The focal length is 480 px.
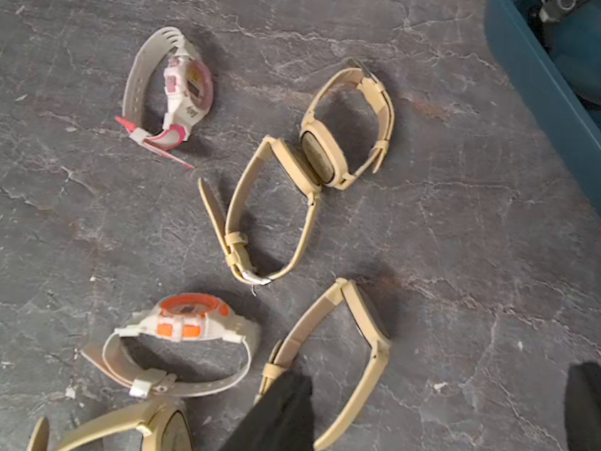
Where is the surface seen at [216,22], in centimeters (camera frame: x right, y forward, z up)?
(-5.0, 30.4, 11.7)

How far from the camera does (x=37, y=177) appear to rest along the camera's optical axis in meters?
0.30

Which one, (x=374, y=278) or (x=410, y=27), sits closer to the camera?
(x=374, y=278)

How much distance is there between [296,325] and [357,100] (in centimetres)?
12.3

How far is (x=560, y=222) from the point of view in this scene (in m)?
0.26

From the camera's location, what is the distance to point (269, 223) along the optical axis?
0.920 ft

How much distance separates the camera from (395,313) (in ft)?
0.86

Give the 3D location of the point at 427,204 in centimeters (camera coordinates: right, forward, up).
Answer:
(7.3, 27.0, 1.1)

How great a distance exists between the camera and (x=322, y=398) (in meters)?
0.26

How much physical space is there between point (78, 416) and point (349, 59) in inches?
8.44

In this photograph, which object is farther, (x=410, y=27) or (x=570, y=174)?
(x=410, y=27)

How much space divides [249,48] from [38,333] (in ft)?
0.56

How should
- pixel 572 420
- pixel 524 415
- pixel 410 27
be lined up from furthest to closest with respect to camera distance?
pixel 410 27 → pixel 524 415 → pixel 572 420

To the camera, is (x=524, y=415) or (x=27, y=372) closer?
(x=524, y=415)

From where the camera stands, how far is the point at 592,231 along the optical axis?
0.25m

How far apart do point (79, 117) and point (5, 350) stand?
111mm

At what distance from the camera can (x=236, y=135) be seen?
0.955 feet

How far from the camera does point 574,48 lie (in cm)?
27.0

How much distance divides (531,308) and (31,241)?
262 mm

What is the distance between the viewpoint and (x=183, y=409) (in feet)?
0.86

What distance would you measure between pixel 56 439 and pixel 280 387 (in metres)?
0.21

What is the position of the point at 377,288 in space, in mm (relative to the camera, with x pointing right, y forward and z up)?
(43, 267, -31)

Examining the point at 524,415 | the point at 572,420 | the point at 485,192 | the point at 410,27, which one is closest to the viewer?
the point at 572,420
